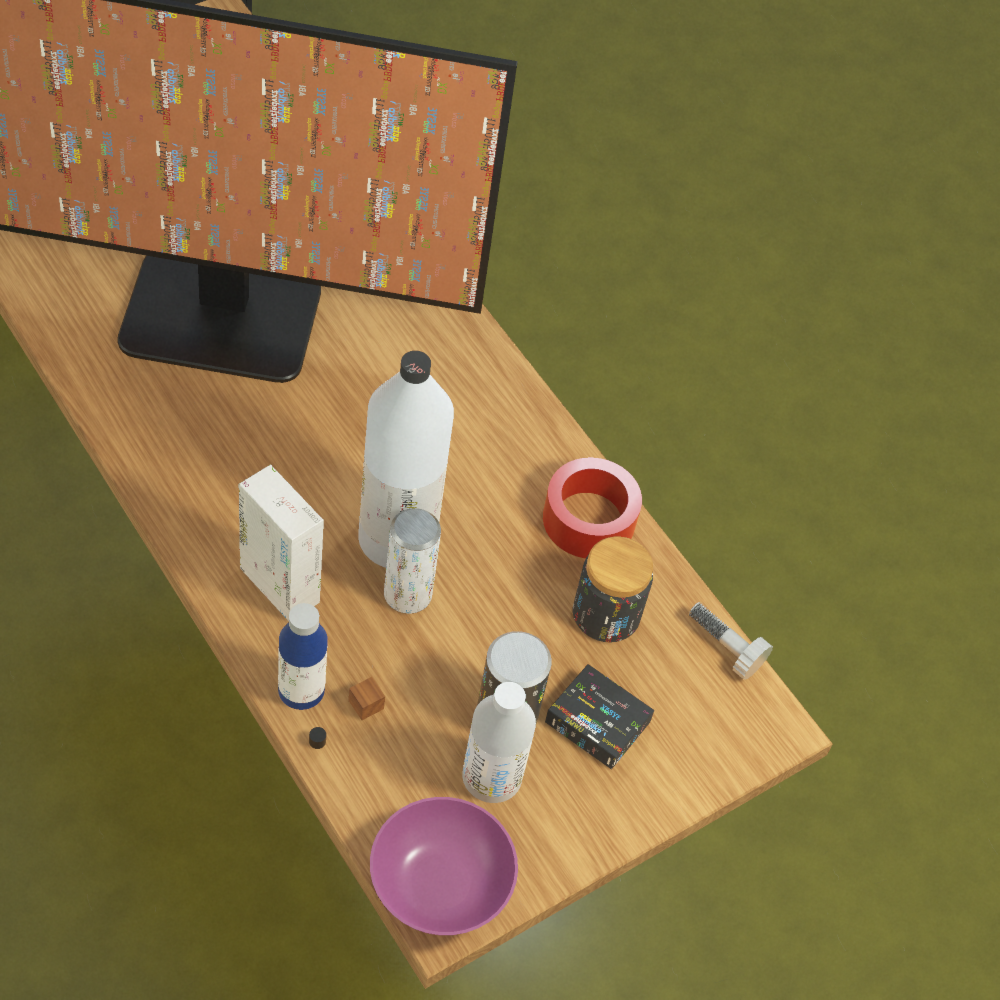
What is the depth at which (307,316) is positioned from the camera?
2291 millimetres

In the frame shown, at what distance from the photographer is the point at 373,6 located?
12.362 ft

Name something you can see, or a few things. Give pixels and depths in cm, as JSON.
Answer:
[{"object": "box", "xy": [280, 541], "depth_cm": 195.1}, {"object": "monitor", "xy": [249, 167], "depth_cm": 207.0}]

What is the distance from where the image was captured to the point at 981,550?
3.159 m

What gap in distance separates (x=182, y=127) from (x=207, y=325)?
0.300m

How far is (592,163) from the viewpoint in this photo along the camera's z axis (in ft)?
11.749

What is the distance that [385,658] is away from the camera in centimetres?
204.4

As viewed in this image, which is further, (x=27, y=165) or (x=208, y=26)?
(x=27, y=165)

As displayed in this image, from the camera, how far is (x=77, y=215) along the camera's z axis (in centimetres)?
217.1

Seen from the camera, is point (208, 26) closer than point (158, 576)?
Yes

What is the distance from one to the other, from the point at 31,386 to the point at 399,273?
1180 millimetres

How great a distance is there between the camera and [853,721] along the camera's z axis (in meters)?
2.946

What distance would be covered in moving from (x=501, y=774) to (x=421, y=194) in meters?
0.634

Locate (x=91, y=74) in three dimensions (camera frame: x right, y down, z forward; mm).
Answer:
(-427, -445, 1991)

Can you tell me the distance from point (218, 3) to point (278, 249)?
0.601 meters

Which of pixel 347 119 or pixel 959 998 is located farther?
pixel 959 998

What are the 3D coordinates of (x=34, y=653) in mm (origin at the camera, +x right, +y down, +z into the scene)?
(-701, 231, 2867)

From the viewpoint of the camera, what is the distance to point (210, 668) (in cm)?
288.3
